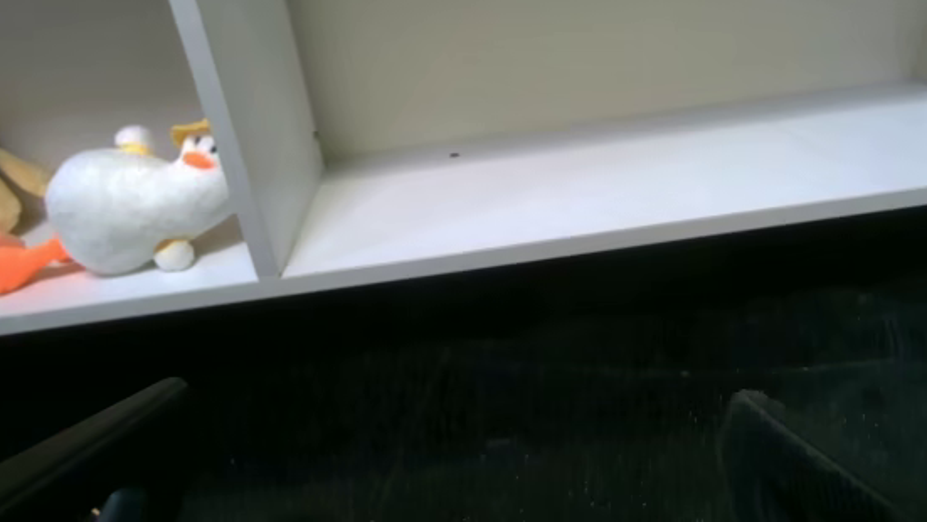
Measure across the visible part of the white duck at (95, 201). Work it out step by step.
Real size ≈ 7.3 cm
Edges: (89, 151), (105, 272)
Size in pixels = √((105 − 89)² + (272 − 151)²) = 122 px
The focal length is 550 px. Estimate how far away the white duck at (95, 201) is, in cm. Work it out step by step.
Depth = focal length × real size ÷ size in pixels = 550 × 7.3 ÷ 122 = 32.9 cm
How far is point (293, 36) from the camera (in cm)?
42.5
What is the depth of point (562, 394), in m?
0.328
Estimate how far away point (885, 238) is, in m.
0.419
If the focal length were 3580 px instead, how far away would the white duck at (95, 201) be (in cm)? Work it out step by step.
Depth = focal length × real size ÷ size in pixels = 3580 × 7.3 ÷ 122 = 214.2 cm
